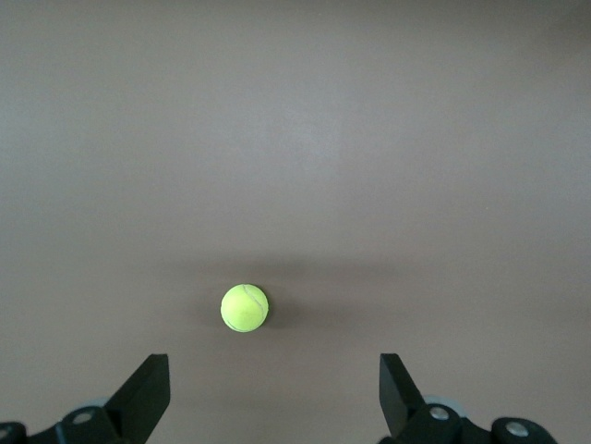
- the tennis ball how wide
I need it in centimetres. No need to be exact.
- Just about 7 centimetres.
